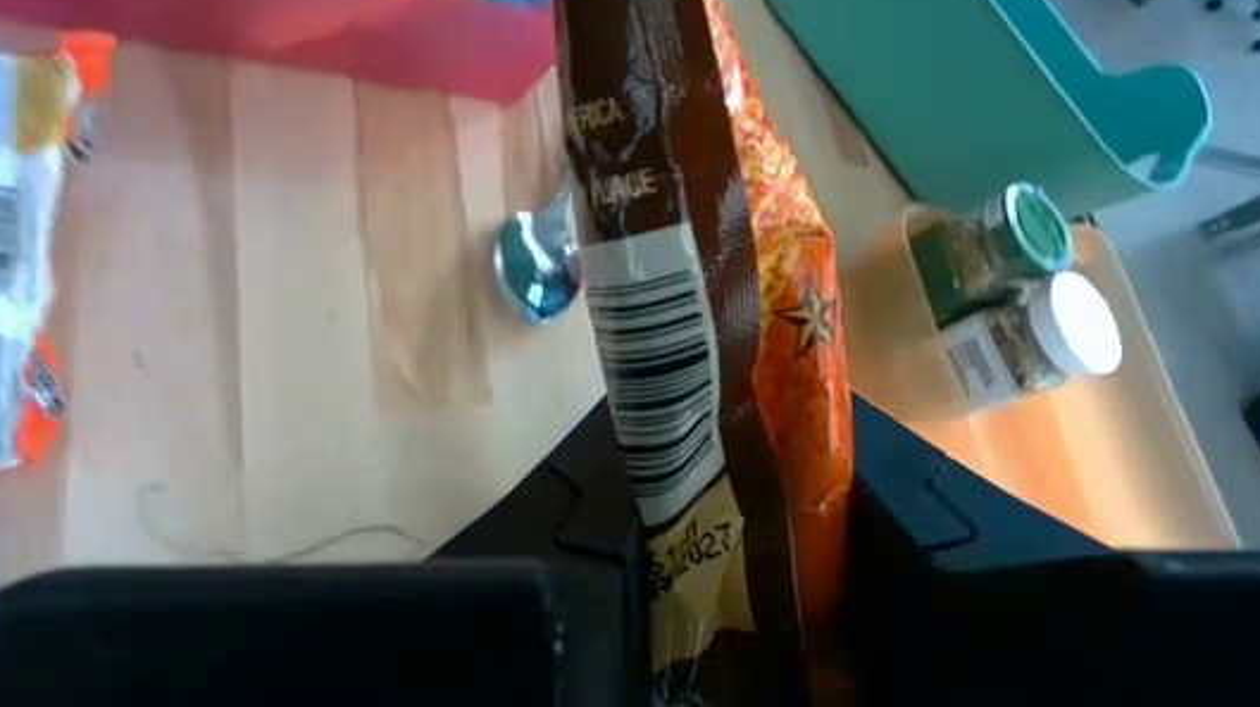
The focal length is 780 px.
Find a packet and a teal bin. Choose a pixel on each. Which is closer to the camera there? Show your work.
Packet: at (703, 229), depth ≈ 6.6 cm
Teal bin: at (980, 96), depth ≈ 42.6 cm
Comparison: 6.6 < 42.6
Closer: packet
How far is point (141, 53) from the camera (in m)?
0.28
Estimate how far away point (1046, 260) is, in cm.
33.7
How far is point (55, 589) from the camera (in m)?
0.04
